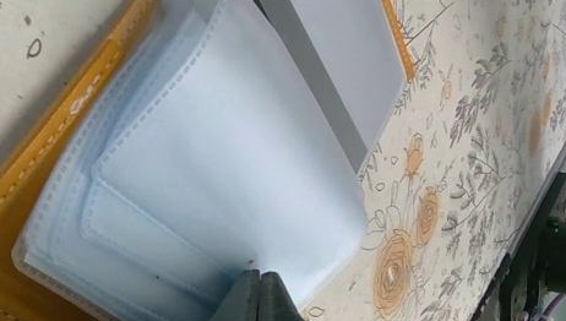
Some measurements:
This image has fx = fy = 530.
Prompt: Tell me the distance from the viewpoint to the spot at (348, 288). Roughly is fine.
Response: about 21 cm

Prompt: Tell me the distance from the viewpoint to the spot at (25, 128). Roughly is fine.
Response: about 10 cm

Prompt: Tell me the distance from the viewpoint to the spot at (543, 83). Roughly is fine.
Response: about 44 cm

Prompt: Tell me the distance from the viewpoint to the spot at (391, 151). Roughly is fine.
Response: about 23 cm

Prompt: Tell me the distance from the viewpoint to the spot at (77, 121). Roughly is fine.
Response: about 10 cm

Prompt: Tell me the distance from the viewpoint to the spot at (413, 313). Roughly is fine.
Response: about 27 cm

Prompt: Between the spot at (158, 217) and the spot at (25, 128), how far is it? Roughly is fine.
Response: about 3 cm

